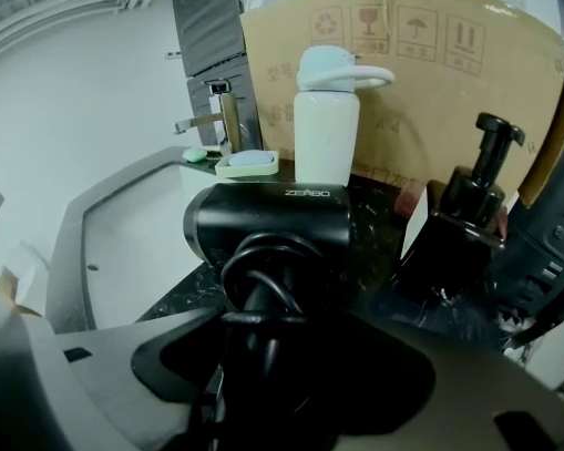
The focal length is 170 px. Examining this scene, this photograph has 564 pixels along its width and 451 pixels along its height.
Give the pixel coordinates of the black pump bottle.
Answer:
(478,198)

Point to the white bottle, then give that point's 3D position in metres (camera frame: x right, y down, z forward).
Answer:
(327,126), at (0.055, -0.118, 0.181)

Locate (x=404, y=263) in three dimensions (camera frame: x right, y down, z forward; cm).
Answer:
(11.0, 3.4, 13.0)

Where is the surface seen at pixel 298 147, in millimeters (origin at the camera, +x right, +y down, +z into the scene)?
(24, -111, 227)

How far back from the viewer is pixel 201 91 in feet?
2.23

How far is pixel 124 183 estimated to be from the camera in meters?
0.38

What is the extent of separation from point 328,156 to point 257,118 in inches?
22.44

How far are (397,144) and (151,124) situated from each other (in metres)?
2.48

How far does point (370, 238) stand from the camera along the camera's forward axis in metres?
0.17

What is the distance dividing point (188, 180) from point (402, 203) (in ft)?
1.72

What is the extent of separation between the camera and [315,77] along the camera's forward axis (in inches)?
5.96

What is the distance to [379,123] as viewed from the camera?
21.1 cm

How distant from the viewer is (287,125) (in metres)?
0.31

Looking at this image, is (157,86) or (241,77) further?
(157,86)

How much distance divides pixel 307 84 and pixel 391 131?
143mm

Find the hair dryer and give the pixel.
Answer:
(270,223)

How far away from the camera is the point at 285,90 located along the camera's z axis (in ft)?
0.83

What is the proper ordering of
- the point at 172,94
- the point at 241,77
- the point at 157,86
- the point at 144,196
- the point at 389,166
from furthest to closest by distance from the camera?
1. the point at 172,94
2. the point at 157,86
3. the point at 241,77
4. the point at 144,196
5. the point at 389,166

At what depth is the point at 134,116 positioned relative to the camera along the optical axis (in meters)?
1.34

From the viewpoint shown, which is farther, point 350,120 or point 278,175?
point 278,175
